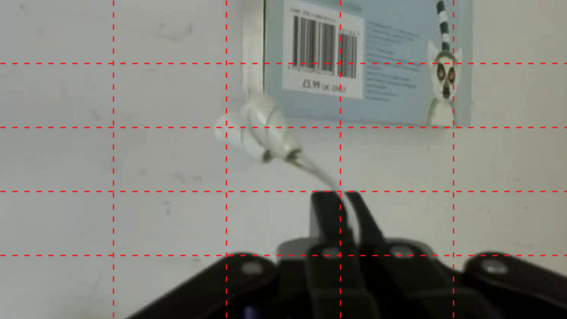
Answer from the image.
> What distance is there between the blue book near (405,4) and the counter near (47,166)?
18.6cm.
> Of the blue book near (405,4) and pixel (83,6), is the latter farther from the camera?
No.
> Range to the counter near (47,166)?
17.0cm.
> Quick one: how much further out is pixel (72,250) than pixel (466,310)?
7.4cm.
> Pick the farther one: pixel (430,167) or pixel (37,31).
Pixel (430,167).
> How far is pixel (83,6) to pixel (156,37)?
2.8cm.
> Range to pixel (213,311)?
10.4cm.
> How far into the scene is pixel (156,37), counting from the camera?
19.6cm.
